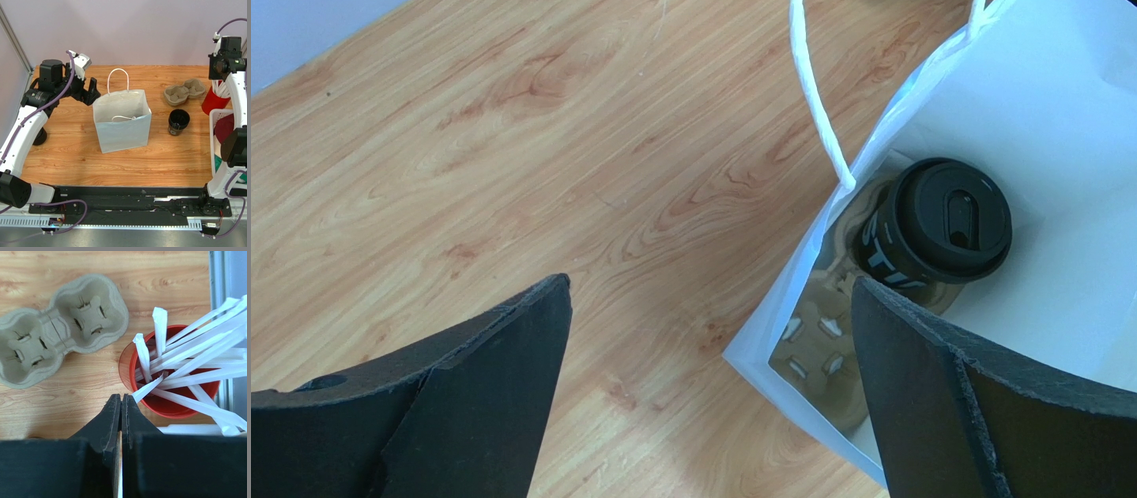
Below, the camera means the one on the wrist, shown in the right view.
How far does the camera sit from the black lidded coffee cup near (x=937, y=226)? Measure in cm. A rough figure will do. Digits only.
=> 33
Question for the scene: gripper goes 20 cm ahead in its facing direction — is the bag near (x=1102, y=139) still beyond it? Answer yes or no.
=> no
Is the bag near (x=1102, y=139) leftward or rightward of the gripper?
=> right
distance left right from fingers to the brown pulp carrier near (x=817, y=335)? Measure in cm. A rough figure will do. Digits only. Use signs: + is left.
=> -9
